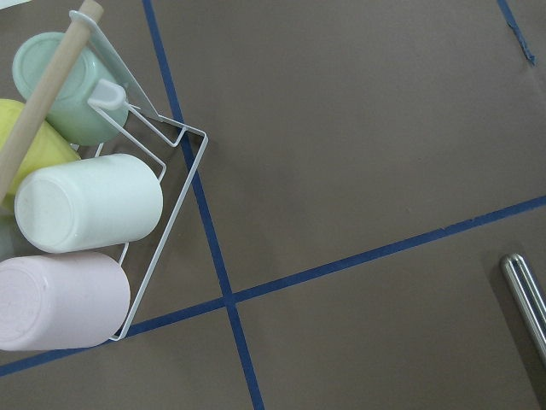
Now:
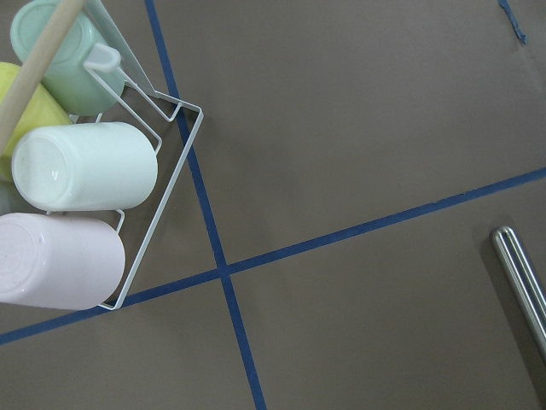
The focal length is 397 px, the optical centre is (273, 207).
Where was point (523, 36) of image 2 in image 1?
[532, 57]
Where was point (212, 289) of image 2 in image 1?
[217, 318]
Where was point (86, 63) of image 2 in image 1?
[91, 100]
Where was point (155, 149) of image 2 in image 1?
[159, 175]
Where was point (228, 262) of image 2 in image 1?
[234, 290]
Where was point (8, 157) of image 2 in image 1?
[12, 195]
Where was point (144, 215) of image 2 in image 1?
[148, 242]
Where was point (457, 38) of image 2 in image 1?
[465, 60]
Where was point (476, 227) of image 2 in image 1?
[485, 254]
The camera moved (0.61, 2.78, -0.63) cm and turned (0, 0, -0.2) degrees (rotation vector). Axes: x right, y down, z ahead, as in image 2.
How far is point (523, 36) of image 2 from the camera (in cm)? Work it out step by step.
Same point in image 1: (532, 57)
Lens distortion: small
With the camera's turn undone = (532, 57) rotated by (0, 0, 0.2) degrees = (533, 58)
Disparity in y = 58 - 36 = 22 px
Pixels from centre = 58 - 207 = -149 px
Depth = (focal length · move down - pixels from centre · move ahead) / disparity = (397 · 2.78 - (-149) · (-0.63)) / 22 = (1103.66 - 93.87) / 22 = 1009.79 / 22 = 45.9 cm
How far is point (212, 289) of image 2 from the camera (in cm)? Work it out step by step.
Same point in image 1: (217, 318)
Lens distortion: small
With the camera's turn undone = (217, 318) rotated by (0, 0, 0.2) degrees = (217, 318)
Disparity in y = 318 - 289 = 29 px
Pixels from centre = 318 - 207 = 111 px
Depth = (focal length · move down - pixels from centre · move ahead) / disparity = (397 · 2.78 - 111 · (-0.63)) / 29 = (1103.66 - (-69.93)) / 29 = 1173.59 / 29 = 40.5 cm
